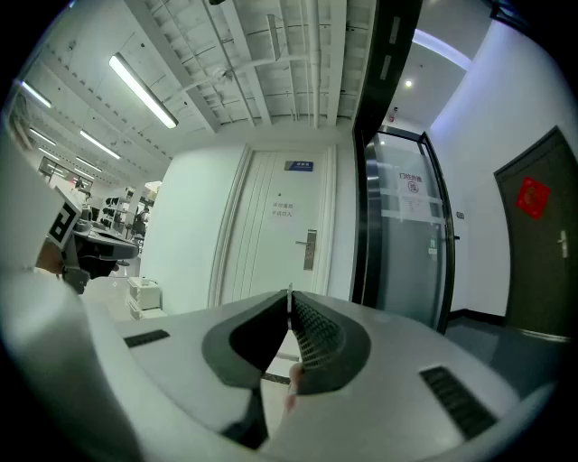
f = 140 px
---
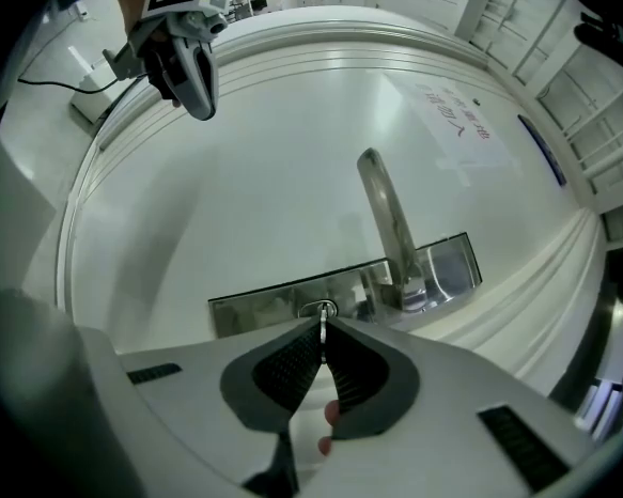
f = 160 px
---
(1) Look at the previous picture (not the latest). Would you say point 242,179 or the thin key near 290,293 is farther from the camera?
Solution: Point 242,179 is the more distant one.
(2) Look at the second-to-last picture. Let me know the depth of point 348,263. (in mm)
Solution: Approximately 1067 millimetres.
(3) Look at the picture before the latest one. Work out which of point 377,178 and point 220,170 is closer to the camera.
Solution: Point 377,178 is closer to the camera.
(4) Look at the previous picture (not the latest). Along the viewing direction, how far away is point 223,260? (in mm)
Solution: Maybe 1164 millimetres.
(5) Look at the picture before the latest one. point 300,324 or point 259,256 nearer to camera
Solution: Looks like point 300,324.
